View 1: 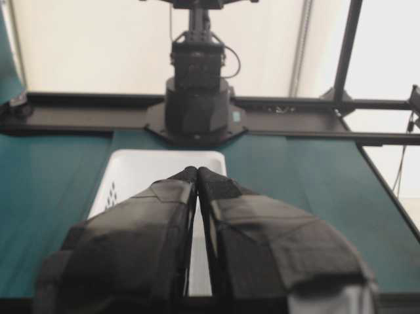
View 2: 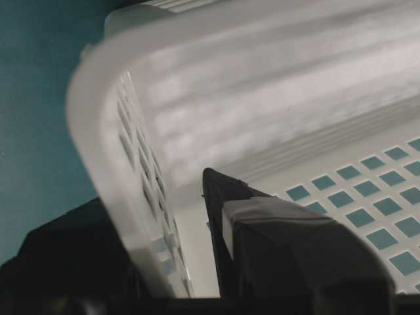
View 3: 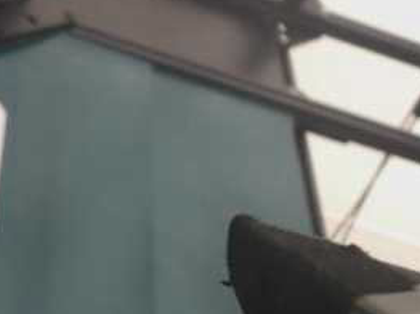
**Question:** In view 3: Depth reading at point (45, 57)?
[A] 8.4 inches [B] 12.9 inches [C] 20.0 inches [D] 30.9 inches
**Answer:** [D]

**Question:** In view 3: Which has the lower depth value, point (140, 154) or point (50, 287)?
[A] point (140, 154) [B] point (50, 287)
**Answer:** [B]

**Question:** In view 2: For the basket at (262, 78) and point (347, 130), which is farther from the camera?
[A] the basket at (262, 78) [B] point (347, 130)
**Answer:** [B]

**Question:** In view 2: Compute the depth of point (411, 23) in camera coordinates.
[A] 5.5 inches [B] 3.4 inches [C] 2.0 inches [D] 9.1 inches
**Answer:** [D]

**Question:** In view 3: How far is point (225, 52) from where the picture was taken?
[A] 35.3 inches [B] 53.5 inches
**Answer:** [A]

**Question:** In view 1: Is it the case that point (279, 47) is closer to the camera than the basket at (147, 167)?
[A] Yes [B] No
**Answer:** [B]

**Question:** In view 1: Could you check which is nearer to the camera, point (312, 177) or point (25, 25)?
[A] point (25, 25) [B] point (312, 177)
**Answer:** [B]

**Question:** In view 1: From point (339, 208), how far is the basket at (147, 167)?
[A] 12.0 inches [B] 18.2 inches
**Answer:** [A]

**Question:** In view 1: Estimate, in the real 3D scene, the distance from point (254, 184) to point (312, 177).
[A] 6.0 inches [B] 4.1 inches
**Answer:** [B]

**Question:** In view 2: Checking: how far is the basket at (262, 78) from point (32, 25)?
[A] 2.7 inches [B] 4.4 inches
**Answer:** [B]

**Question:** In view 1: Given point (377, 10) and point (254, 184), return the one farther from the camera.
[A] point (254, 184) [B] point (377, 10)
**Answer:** [B]

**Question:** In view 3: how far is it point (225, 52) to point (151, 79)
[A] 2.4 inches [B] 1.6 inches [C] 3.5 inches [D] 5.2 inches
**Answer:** [C]

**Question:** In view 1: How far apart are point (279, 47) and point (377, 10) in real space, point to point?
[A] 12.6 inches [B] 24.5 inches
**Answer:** [A]

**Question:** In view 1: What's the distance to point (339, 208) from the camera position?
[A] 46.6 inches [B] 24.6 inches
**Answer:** [B]

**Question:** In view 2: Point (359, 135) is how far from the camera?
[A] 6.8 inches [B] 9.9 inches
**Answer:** [B]

